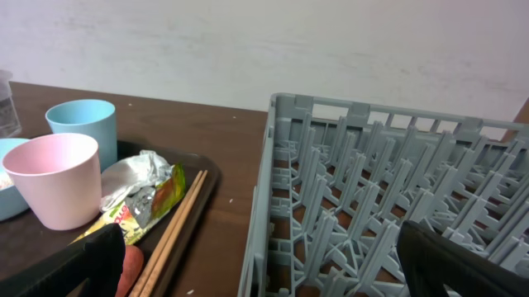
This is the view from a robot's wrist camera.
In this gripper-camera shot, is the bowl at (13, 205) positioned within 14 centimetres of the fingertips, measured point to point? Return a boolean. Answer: False
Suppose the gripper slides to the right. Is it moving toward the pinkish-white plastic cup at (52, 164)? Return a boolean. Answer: False
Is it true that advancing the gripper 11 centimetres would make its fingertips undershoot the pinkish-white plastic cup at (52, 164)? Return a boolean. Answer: True
